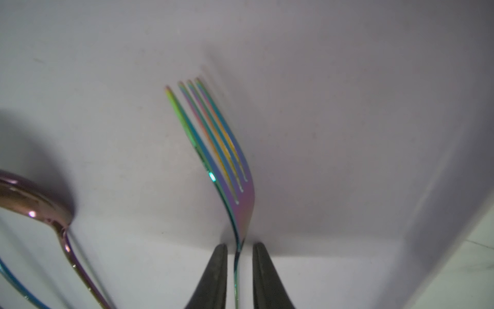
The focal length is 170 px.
how much do i slide the jaws over and up or down so they're lined up on the rainbow fork at pixel <216, 149>
Give it in mm.
Answer: It needs 10 millimetres left and 60 millimetres up.
